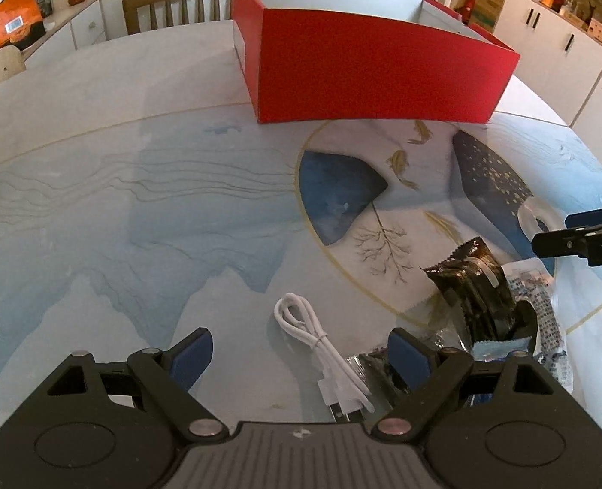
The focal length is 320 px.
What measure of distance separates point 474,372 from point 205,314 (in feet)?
0.46

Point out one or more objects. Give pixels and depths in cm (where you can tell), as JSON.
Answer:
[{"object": "wooden chair", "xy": [174, 0], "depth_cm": 76.7}, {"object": "red box", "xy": [372, 72], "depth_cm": 24.8}, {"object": "dark snack packet", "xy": [473, 287], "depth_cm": 16.2}, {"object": "clear printed pouch", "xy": [539, 300]}, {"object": "coiled white cable", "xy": [321, 348]}, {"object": "small dark bag", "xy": [379, 366], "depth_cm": 16.1}]

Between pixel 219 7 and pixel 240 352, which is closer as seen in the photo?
pixel 240 352

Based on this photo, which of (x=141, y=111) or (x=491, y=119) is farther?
(x=491, y=119)

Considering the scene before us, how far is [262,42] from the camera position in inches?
8.04

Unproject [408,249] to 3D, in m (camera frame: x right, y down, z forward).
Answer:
(0.073, 0.003, 0.211)

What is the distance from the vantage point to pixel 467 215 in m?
0.24

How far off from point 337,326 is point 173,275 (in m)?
0.10

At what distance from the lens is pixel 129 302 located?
0.17 m

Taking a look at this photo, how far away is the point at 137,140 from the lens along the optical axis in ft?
0.82

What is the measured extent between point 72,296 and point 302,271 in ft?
0.49

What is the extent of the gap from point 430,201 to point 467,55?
16.0 cm

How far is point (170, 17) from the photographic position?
810mm

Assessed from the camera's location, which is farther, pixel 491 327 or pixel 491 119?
pixel 491 119

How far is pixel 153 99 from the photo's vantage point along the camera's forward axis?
291mm

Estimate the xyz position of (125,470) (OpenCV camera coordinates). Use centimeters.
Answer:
(-3.1, 3.9, 4.0)

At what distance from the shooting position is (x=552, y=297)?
188 mm

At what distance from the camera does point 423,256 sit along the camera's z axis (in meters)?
0.21
